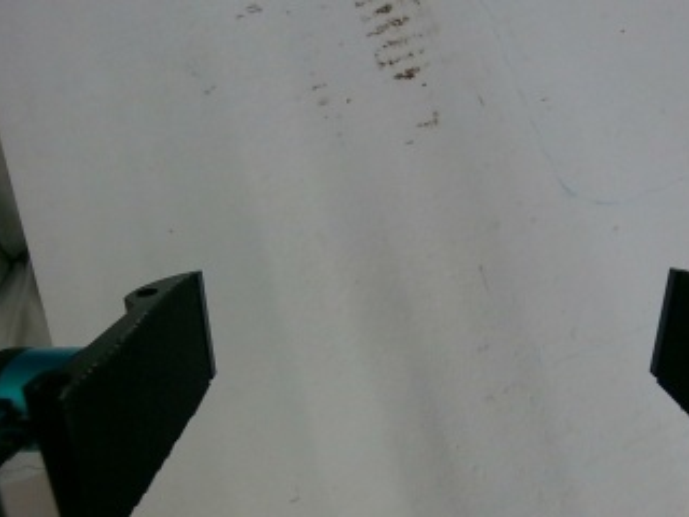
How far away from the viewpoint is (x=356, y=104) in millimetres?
281

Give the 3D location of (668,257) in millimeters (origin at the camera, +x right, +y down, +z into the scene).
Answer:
(192, -1, 261)

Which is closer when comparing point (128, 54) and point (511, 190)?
point (511, 190)

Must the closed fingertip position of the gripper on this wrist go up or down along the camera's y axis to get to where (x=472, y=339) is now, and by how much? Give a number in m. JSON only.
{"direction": "down", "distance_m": 0.039}

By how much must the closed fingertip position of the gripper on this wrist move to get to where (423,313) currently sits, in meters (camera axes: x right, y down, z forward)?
(0.027, 0.025, 0.151)

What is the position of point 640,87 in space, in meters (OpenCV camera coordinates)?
(0.185, -0.107, 0.277)

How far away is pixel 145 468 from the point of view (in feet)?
0.251

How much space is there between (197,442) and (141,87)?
0.208m

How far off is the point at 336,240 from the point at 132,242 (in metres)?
0.116

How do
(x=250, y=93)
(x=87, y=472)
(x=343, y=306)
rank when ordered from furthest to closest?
(x=250, y=93)
(x=343, y=306)
(x=87, y=472)

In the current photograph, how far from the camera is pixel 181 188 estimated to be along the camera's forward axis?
27.8 centimetres

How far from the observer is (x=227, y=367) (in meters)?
0.263

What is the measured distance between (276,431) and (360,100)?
0.197m

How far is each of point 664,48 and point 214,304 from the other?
1.043ft

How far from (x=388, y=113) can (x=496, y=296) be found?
0.126 m

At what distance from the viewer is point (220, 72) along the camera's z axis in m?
0.288

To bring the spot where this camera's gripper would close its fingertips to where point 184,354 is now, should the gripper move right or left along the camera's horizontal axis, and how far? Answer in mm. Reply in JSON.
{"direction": "left", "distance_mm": 47}

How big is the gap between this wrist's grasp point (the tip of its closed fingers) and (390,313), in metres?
0.154

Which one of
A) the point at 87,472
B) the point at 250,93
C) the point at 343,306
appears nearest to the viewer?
the point at 87,472

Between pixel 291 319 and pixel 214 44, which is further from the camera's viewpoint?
pixel 214 44

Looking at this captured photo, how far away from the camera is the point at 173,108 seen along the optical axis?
286 mm

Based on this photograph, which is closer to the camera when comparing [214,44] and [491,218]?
[491,218]

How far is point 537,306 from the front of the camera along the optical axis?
0.260 m

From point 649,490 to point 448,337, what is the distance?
13.8cm

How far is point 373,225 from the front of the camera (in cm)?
27.1

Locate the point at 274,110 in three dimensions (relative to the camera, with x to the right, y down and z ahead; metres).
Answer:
(-0.041, -0.088, 0.283)

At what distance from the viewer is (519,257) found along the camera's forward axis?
0.265 metres
